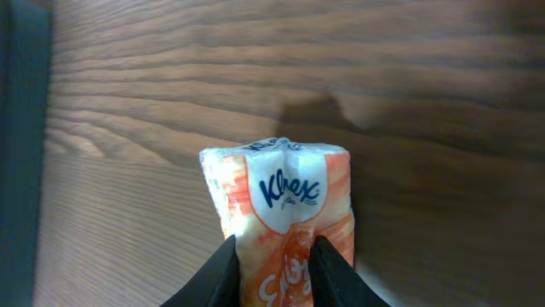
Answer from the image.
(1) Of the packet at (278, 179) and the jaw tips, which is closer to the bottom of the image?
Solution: the jaw tips
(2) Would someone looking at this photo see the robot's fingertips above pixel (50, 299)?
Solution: yes
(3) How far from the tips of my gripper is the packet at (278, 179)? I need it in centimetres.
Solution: 3.2
